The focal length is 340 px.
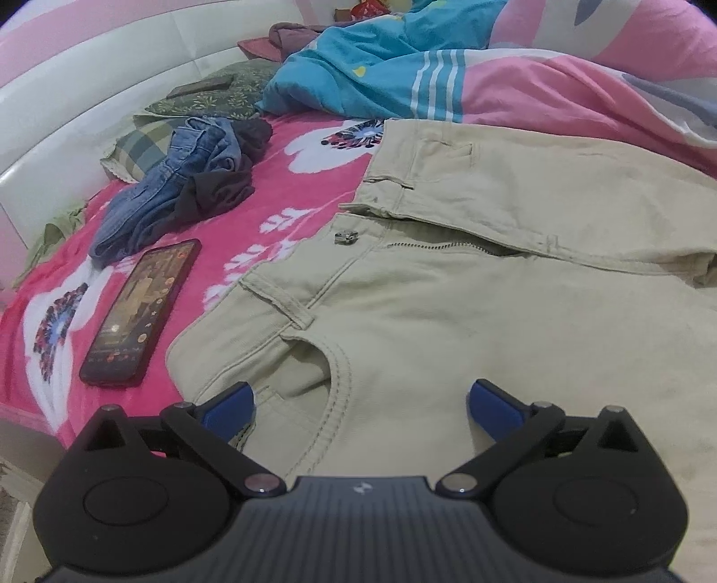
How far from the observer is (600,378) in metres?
0.13

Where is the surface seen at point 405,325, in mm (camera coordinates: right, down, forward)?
(23, 9, 173)

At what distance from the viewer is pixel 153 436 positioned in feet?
0.26

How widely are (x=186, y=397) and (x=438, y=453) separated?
129 mm

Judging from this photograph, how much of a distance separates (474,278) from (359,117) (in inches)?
17.15

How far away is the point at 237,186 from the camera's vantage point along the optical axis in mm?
358

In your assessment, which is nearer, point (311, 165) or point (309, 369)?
point (309, 369)

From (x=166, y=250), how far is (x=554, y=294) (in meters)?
0.34

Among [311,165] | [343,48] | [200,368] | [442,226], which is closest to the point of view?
[200,368]

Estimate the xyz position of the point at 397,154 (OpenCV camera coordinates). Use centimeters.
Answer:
(3.8, -16.0, 32.1)

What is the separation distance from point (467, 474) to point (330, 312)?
0.13 metres

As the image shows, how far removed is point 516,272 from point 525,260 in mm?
13

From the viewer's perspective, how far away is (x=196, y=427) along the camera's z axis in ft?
0.26

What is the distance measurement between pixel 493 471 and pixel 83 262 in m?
0.52

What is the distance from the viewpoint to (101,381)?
0.19 meters

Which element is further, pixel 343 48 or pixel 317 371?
pixel 343 48

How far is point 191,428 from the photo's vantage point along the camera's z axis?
0.259 ft

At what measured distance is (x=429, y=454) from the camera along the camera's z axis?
126mm

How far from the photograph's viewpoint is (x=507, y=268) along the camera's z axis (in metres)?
0.19

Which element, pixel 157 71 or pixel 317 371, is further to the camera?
pixel 157 71

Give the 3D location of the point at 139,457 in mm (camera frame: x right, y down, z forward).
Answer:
(-52, 35, 60)

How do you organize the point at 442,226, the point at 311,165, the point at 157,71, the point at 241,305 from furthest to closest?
the point at 157,71, the point at 311,165, the point at 442,226, the point at 241,305

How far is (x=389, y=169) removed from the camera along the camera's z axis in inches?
11.83
